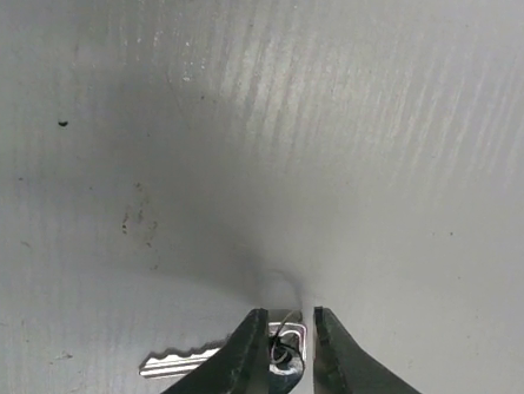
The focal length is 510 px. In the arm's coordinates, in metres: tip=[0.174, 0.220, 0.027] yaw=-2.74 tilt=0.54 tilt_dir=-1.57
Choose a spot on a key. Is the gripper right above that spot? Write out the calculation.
Key: at (177, 360)
Going straight down, the gripper lands at: (281, 300)
Offset right in the image ≈ -0.033 m
Offset up in the image ≈ -0.017 m
Image right, in the arm's axes = (cos(yaw), sin(yaw)) = (cos(-2.74), sin(-2.74)) = (-0.920, -0.391)
Image up, in the arm's axes = (-sin(yaw), cos(yaw)) = (0.391, -0.920)
Move = offset right × image right + offset up × image up = -0.033 × (-0.920, -0.391) + (-0.017) × (0.391, -0.920) = (0.024, 0.029) m
New position = tip + move = (0.174, 0.220) + (0.024, 0.029) = (0.198, 0.249) m
Distance to move = √(0.024² + 0.029²) = 0.038 m
Lined up (within 0.02 m)? 0.038 ≥ 0.02, so no
